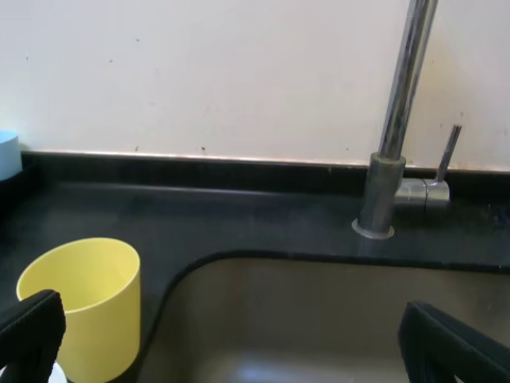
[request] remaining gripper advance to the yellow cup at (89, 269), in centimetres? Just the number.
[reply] 13.0
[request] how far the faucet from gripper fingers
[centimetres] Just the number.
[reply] 33.8
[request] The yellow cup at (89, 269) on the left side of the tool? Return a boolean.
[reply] True
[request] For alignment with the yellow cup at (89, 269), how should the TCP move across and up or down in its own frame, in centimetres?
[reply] 11.3 to the left, then 10.2 down
